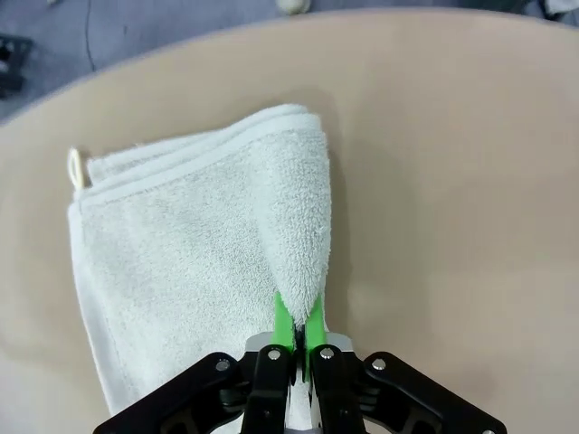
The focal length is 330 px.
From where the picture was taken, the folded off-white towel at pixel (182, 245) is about 164 mm away.
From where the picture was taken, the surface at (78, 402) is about 245 mm away.
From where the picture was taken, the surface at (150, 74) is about 187 mm away.
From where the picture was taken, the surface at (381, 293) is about 175 mm away.
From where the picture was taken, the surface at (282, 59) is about 169 mm away.
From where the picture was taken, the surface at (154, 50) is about 1123 mm away.
